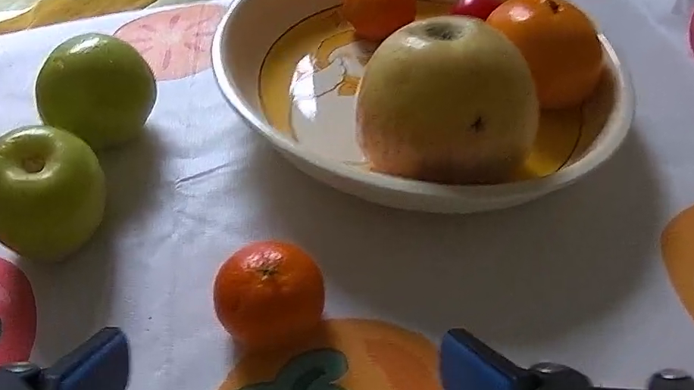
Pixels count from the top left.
With the smaller tangerine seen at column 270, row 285 as the goal, is the required motion of the large orange seen at column 557, row 39 to the left or to the right in the image?
Left
Would the smaller tangerine be too wide for fingers opened to 0.7 inches?
Yes
Looking at the picture, is the large orange seen at column 557, row 39 down or up from the smaller tangerine? Just say which.
Up
